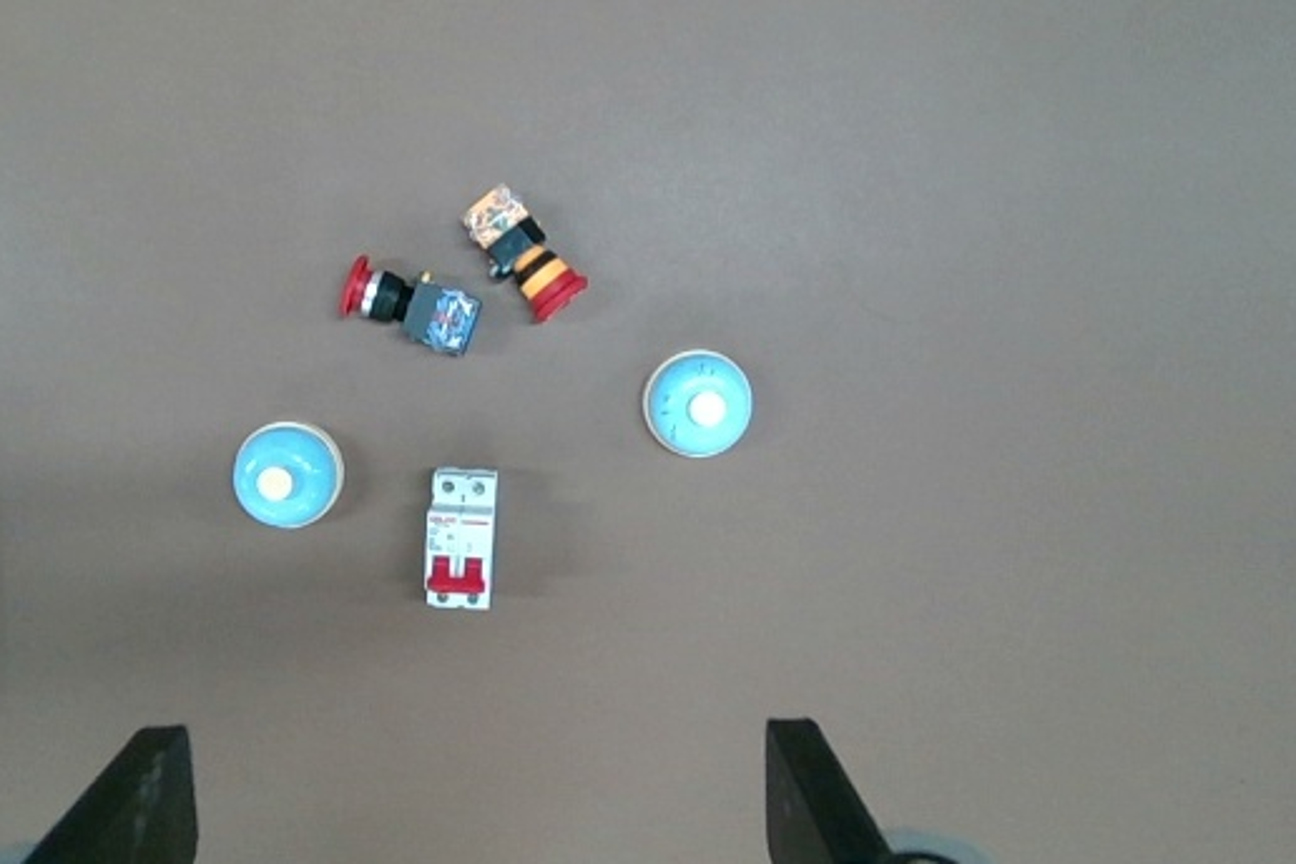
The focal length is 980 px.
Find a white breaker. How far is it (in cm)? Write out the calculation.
Location: (460, 541)
Edges: (424, 537), (492, 540)
Size in the image = √((492 - 424)² + (540 - 537)²) = 68 px
Real size ≈ 3.7 cm
Depth = focal length · real size / size in the image = 980 · 3.7 / 68 = 53.3 cm
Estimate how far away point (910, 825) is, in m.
0.612
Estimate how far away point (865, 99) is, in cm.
57.7
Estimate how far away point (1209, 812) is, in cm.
61.3
